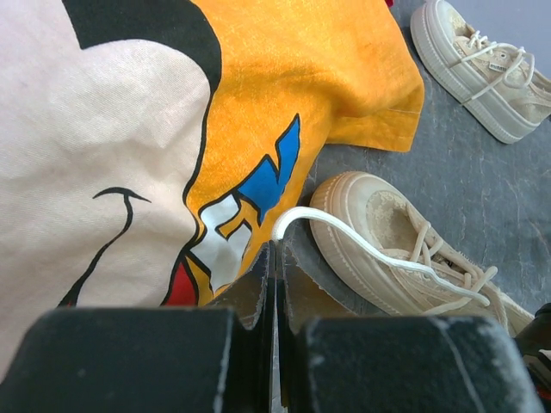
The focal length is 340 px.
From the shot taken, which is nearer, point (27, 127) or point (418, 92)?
point (27, 127)

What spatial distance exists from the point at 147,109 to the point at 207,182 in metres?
0.04

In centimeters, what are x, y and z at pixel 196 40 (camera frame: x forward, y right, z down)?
(10.6, -2.7, -5.3)

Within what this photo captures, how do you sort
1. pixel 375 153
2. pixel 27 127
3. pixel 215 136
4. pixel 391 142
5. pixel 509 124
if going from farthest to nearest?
pixel 509 124
pixel 375 153
pixel 391 142
pixel 215 136
pixel 27 127

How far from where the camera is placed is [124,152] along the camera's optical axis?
0.324 ft

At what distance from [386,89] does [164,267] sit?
0.686ft

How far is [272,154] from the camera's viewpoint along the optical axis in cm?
16.1

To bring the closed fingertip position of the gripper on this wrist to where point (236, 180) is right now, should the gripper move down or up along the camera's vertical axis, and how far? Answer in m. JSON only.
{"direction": "up", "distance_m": 0.030}

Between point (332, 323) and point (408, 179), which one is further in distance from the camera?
point (408, 179)

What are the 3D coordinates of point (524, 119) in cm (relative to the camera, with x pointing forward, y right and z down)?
(48.2, 35.2, -12.8)

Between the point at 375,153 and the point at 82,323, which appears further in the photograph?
the point at 375,153

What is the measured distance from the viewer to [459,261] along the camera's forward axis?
0.917ft

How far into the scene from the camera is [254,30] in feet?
0.42

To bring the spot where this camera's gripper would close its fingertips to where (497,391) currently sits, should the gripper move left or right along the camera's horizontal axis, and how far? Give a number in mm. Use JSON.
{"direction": "right", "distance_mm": 21}

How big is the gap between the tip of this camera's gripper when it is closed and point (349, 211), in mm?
135

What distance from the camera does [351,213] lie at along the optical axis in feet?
0.89

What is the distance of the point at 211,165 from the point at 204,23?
50 millimetres

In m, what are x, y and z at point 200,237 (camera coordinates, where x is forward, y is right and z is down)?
(0.133, -0.032, 0.012)

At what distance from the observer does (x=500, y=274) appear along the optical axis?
40.9 centimetres

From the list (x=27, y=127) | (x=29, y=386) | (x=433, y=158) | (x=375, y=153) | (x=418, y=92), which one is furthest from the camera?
(x=433, y=158)

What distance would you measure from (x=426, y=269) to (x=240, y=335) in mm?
257

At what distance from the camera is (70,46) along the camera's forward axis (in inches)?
3.36

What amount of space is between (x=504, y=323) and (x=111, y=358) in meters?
0.30

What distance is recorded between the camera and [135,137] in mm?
100

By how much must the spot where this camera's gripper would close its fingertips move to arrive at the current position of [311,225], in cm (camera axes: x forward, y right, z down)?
(14.2, 2.8, -0.3)

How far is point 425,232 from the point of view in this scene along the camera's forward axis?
286 mm

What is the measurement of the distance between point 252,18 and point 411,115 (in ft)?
0.80
